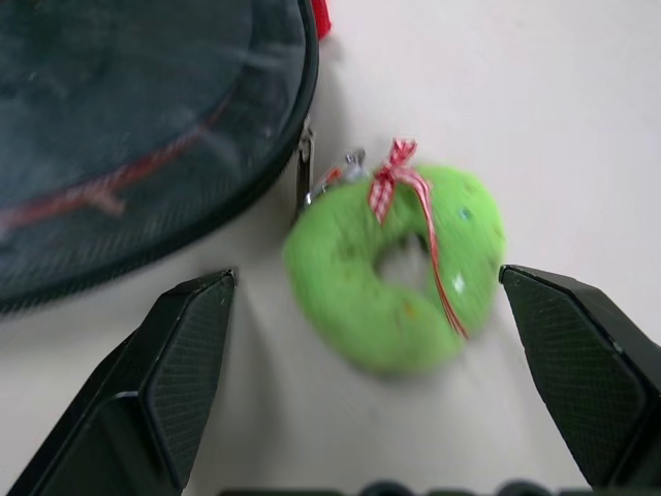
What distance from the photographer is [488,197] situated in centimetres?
11.5

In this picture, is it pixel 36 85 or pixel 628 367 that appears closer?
pixel 628 367

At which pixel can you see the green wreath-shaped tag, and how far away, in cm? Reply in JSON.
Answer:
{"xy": [398, 267], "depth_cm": 10.4}

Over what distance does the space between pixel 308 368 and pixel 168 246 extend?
4.6 centimetres

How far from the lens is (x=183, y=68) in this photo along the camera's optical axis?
0.11 m

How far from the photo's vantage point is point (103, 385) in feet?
0.19

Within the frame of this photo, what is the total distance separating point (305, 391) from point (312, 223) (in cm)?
4.2

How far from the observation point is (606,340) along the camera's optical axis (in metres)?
0.07

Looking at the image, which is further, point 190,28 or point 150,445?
point 190,28

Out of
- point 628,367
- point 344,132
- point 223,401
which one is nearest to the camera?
point 628,367

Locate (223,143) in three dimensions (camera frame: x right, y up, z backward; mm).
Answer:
(-25, 26, -100)

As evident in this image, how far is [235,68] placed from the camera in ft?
0.36

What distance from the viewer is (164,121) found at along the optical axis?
0.10 m

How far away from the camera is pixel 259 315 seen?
105 mm

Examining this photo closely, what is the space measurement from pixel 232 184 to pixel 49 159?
0.137 ft

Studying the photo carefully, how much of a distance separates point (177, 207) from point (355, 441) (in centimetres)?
7.1

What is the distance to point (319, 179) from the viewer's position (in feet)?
0.39

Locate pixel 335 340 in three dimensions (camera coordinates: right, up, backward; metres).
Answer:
(0.002, -0.022, -0.096)
